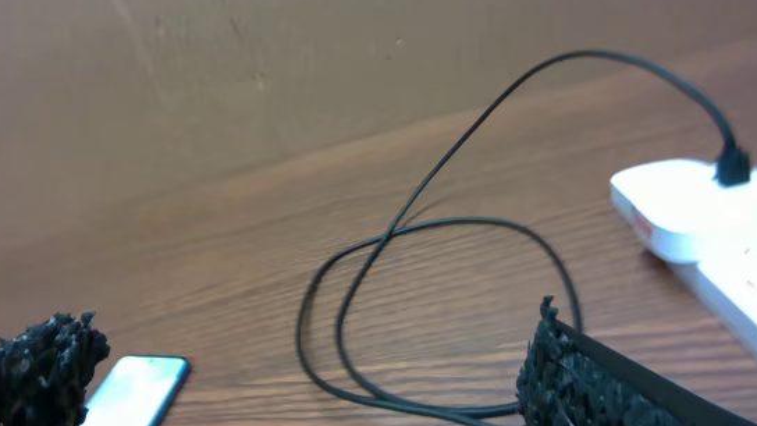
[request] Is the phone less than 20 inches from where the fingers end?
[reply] Yes
